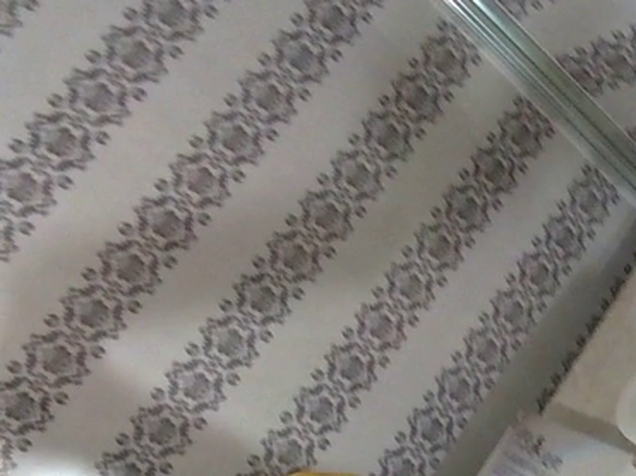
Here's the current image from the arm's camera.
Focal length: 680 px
1. How much distance separates the camera from the point at (78, 103)?
A: 68.9 cm B: 45.1 cm C: 105.4 cm
A
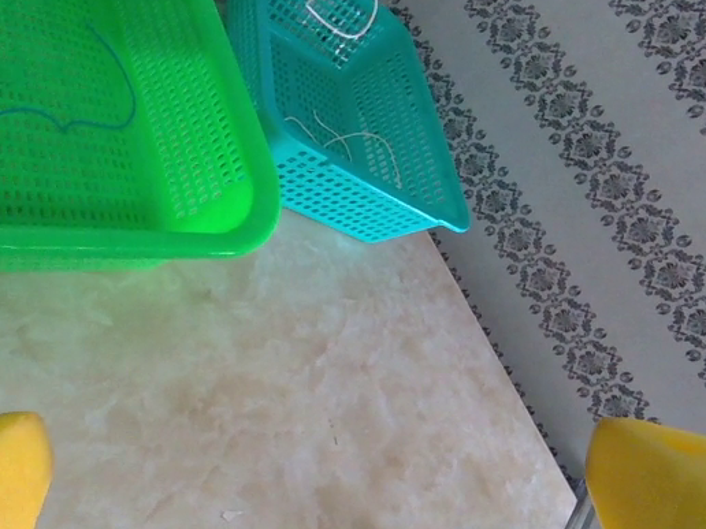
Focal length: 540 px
2. How much distance separates the camera from the point at (211, 144)?
A: 38.3 cm B: 21.3 cm C: 69.1 cm
A
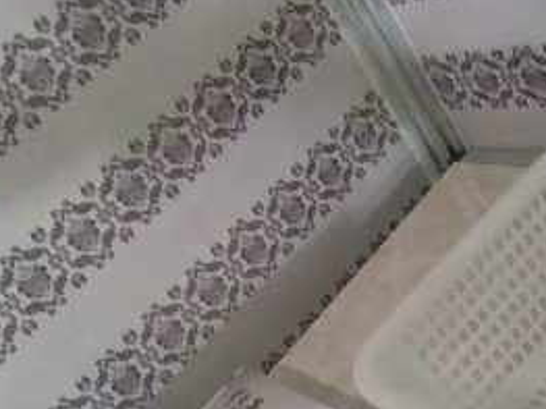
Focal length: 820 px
3. How much distance separates the camera from the point at (335, 187)?
A: 87.0 cm B: 46.7 cm
A
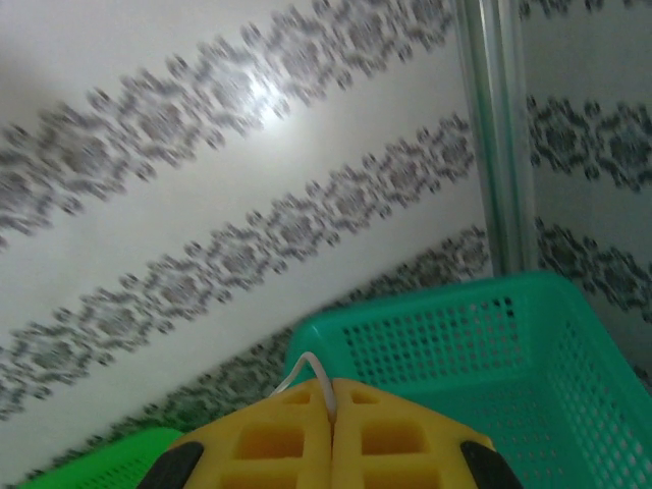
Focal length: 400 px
4. How much distance separates the camera from the point at (538, 382)?
A: 38.0 cm B: 25.3 cm
A
